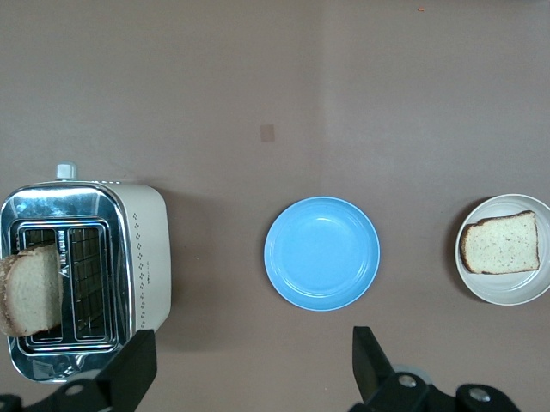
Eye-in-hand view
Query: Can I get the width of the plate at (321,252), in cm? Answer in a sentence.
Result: The breadth of the plate at (321,252) is about 19.8 cm.
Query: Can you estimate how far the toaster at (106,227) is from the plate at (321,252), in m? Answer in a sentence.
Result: Between the plate at (321,252) and the toaster at (106,227), the distance is 0.343 m.
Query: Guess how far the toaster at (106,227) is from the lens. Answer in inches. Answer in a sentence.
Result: The depth of the toaster at (106,227) is 15.7 in.
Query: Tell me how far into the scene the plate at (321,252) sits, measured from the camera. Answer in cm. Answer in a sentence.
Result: From the lens, the plate at (321,252) is about 58.3 cm away.
